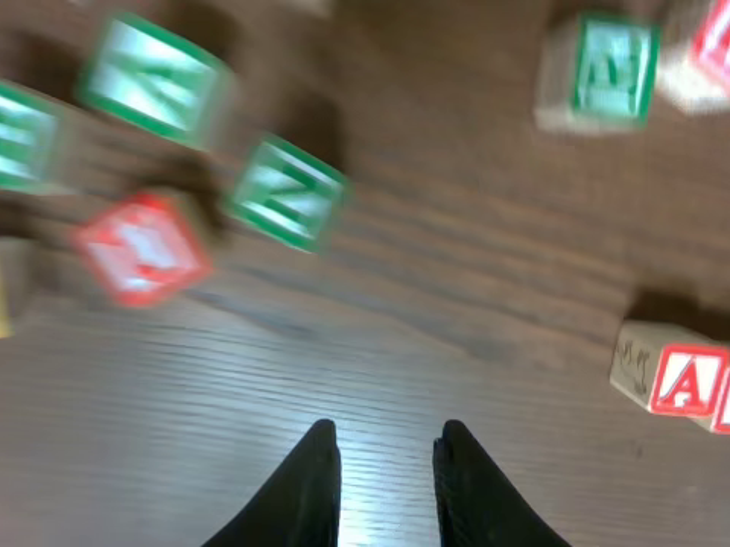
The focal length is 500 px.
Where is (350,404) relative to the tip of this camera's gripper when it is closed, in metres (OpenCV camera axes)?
(-0.009, 0.023, 0.119)

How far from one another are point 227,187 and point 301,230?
0.044m

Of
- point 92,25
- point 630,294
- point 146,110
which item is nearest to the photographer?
point 146,110

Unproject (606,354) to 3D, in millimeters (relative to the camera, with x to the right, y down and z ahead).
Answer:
(109, 37, 218)

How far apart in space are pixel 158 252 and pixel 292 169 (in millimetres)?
52

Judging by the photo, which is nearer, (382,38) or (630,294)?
(382,38)

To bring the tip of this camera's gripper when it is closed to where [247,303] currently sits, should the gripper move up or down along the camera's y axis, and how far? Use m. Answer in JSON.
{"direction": "up", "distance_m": 0.022}

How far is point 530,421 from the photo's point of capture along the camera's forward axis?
0.222 meters

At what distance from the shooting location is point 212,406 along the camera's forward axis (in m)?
0.210

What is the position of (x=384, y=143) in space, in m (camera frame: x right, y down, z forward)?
(0.008, -0.051, 0.193)

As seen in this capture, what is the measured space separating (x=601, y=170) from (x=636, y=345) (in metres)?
0.076

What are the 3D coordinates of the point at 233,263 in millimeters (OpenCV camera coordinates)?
(-52, -4, 198)

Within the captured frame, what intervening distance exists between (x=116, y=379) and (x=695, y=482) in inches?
10.76

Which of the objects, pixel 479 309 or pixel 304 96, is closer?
pixel 304 96

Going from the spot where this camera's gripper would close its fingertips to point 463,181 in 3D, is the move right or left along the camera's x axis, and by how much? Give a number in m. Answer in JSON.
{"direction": "right", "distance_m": 0.037}

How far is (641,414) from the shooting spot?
226 mm

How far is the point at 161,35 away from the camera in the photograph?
0.499 feet

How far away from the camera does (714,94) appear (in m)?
0.176

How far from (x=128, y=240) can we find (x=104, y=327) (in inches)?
2.17

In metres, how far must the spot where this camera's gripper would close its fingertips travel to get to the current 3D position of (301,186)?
0.096

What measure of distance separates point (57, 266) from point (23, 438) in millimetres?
75

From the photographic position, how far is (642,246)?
209 mm

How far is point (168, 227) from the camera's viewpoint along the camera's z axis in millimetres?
164

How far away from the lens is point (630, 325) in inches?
8.42

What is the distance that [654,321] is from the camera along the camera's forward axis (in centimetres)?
21.7

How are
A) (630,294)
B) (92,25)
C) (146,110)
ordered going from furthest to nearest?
(630,294)
(92,25)
(146,110)
